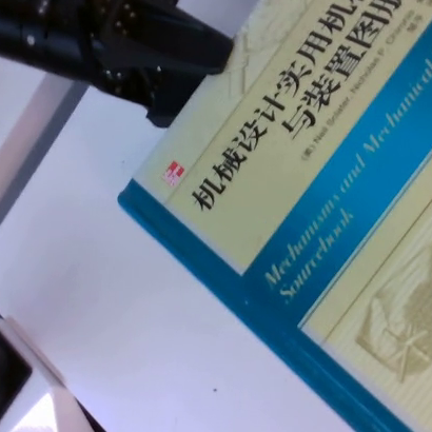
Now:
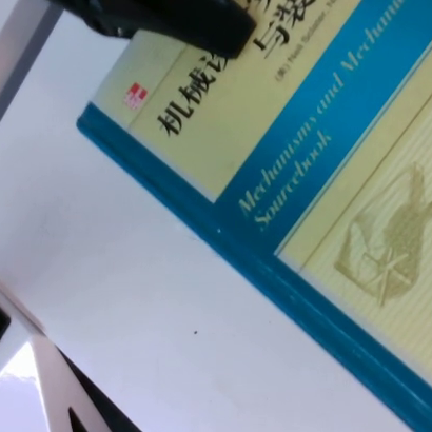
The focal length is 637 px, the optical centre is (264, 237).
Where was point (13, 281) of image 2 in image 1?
[36, 332]
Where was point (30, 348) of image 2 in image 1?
[49, 399]
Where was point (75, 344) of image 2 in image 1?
[93, 396]
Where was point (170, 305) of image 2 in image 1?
[187, 361]
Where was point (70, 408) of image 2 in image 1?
out of view
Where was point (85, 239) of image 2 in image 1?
[108, 294]
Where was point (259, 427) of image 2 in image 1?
out of view
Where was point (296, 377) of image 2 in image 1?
out of view
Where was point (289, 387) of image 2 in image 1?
out of view
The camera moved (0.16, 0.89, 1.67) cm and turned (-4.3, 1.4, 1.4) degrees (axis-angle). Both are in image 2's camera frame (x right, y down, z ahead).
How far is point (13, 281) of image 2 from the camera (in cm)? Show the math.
In image 1: (36, 332)
Lens distortion: small
Without the rotation = (36, 332) rotated by (4.3, -1.4, -1.4) degrees = (22, 290)
Parallax in x = 22 − 13 = 9 px, too small to triangulate
Estimated depth ≈ 56.0 cm
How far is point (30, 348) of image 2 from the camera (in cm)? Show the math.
In image 1: (49, 399)
Lens distortion: small
Without the rotation = (49, 399) rotated by (4.3, -1.4, -1.4) degrees = (39, 355)
Parallax in x = 39 − 30 = 9 px, too small to triangulate
Estimated depth ≈ 51.9 cm
